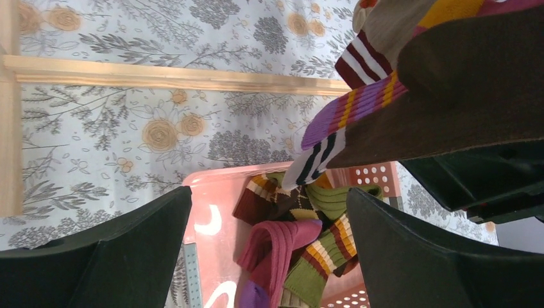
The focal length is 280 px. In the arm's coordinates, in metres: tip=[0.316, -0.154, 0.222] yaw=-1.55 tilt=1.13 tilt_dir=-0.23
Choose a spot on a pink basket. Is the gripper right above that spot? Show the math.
Pink basket: pixel (218, 232)
Where the gripper would land: (190, 202)
Gap right in the image: about 0.037 m
Gap up in the image: about -0.037 m
Image right, in the arm's axes = (cos(yaw), sin(yaw)) = (cos(-1.55), sin(-1.55)) = (0.021, -1.000)
Image up, in the arm's axes = (-sin(yaw), cos(yaw)) = (1.000, 0.021)
Move = gap right * image right + gap up * image up = 0.037 * (0.021, -1.000) + (-0.037) * (1.000, 0.021) = (-0.036, -0.038) m
New position = tip + move = (0.316, -0.154) + (-0.036, -0.038) = (0.280, -0.192) m
Length of the move = sqrt((-0.036)^2 + (-0.038)^2) = 0.052 m
Lined up (within 0.02 m)? 0.052 >= 0.02, so no
